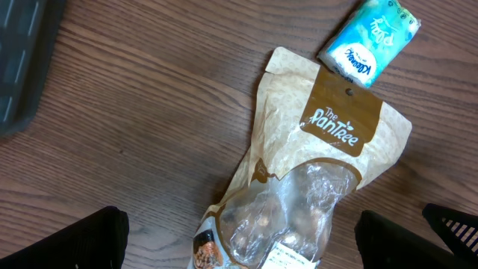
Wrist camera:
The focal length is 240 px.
How far away from the fingertips is the white printed label seen at (282, 253) in metres?
approximately 0.145m

